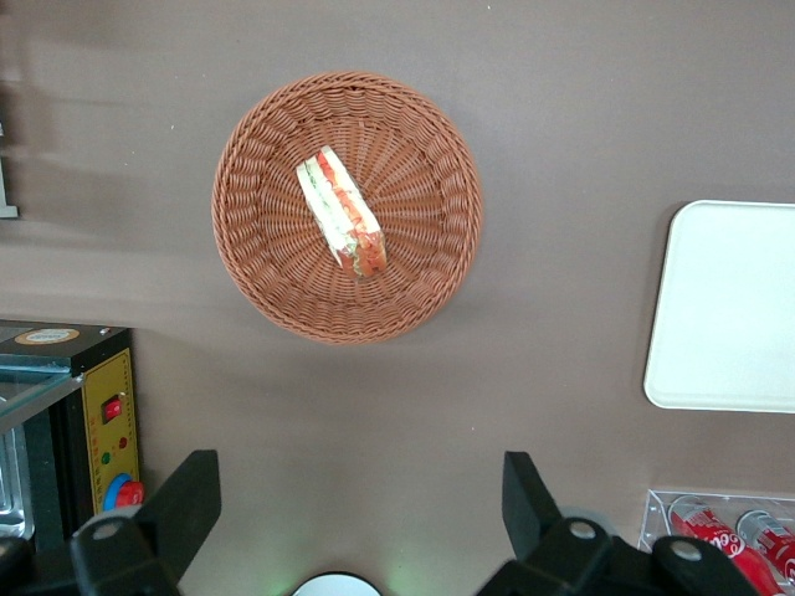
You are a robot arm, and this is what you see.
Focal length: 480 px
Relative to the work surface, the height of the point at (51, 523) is 5.8 in.
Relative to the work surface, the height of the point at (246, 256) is 1.4 in.
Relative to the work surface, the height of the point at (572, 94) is 0.0 in.
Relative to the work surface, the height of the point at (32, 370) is 4.8 in.
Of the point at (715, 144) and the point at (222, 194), the point at (222, 194) is higher.
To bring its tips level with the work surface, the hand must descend 17.3 in.
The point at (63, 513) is 5.6 in above the work surface.
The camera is 23.0 in above the work surface.
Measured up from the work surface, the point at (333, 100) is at 1.2 in.
